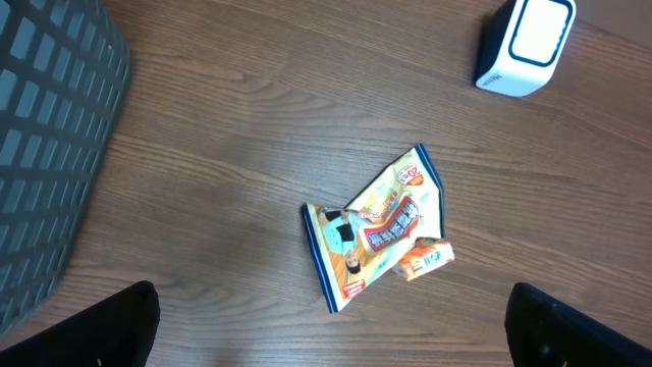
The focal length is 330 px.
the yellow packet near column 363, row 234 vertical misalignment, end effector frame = Down: 6.7 in
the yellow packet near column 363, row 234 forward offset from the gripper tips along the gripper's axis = 11.0 in
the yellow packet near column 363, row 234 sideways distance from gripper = Right: 1.8 in
